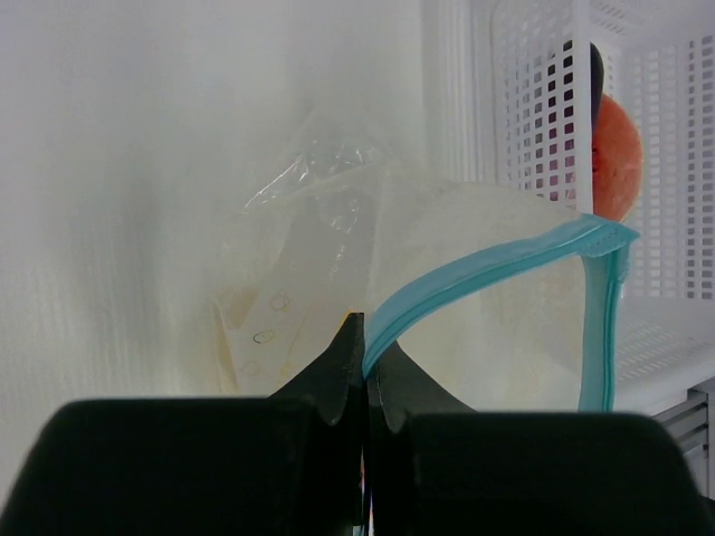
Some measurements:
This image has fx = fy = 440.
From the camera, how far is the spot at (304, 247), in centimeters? 27.7cm
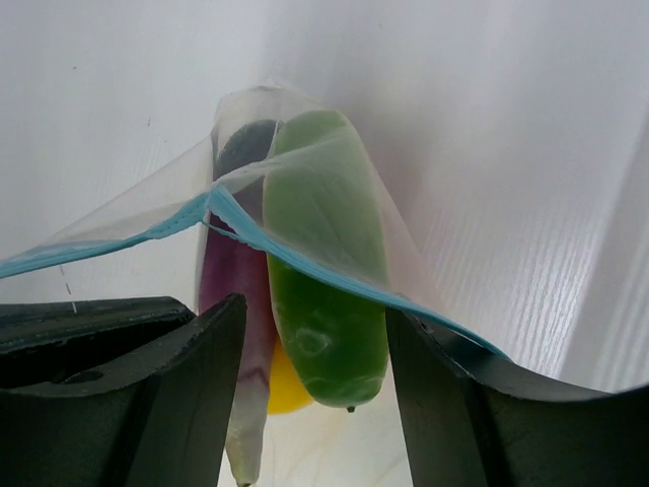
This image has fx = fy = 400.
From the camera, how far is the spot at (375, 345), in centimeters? 15.0cm
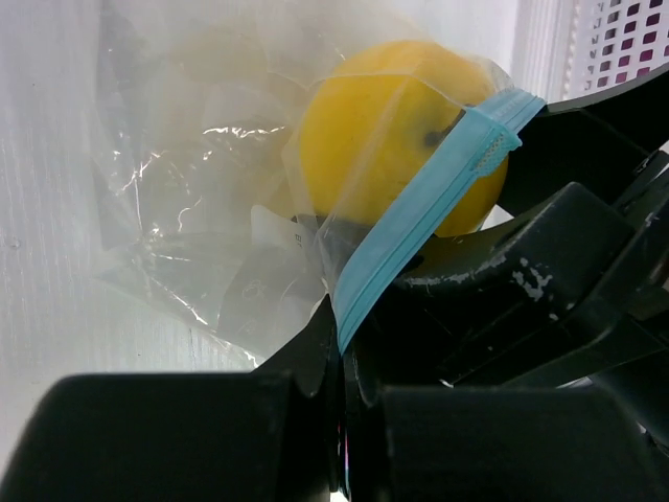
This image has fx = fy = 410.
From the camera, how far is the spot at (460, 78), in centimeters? 13.1cm
